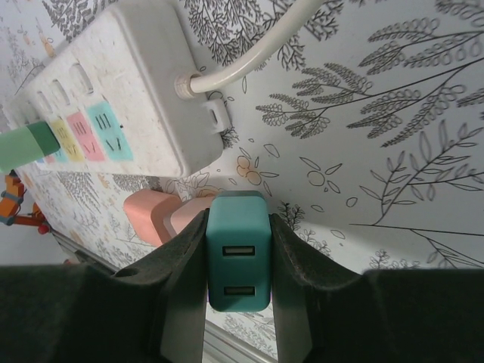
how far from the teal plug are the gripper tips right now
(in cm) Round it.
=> My estimate: 4 cm.
